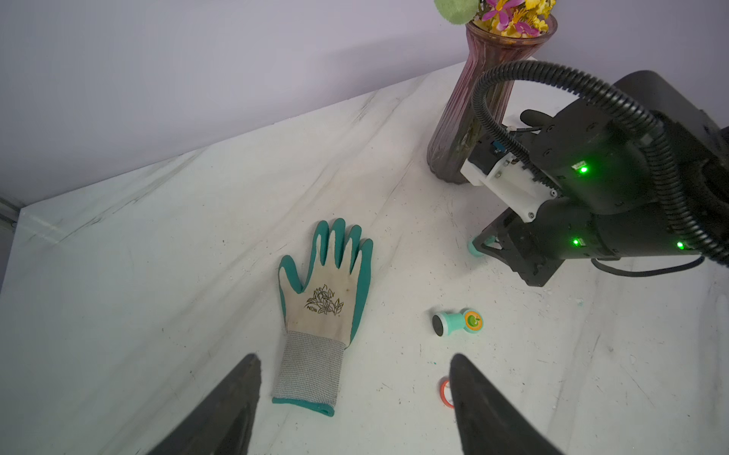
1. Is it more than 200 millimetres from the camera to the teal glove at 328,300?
yes
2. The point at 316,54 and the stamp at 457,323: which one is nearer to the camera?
the stamp at 457,323
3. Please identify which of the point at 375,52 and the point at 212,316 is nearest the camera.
the point at 212,316
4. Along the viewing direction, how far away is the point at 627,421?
272 millimetres
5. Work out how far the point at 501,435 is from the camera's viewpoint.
67 millimetres
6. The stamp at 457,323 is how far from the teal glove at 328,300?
165 millimetres
